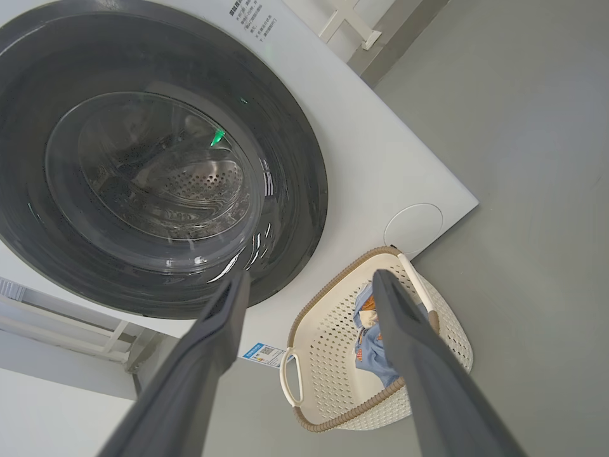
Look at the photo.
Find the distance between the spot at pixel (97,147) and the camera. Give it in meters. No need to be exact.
About 0.42 m

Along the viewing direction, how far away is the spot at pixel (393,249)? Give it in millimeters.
About 477 mm

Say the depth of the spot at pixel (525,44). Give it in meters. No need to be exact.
About 0.65 m

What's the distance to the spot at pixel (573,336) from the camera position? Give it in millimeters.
About 363 mm

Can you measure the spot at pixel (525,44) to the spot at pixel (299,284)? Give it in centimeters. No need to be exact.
About 69 cm

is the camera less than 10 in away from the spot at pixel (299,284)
No

